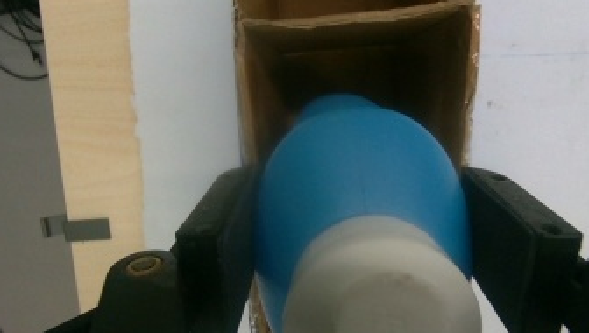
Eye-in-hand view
Need the farther of point (x=172, y=283) and point (x=584, y=130) from the camera. Point (x=584, y=130)
Estimate the distance from the camera to point (x=523, y=265). (Unit: centimeters) 7.0 cm
what depth is point (x=25, y=309) at
(Unit: centimeters) 113.3 cm
If you measured from the camera, how much farther would point (x=23, y=83) be than point (x=244, y=14) (centimeters)? 89.5 cm
How much distance separates the camera from point (x=470, y=125) (centimeters)? 15.4 cm
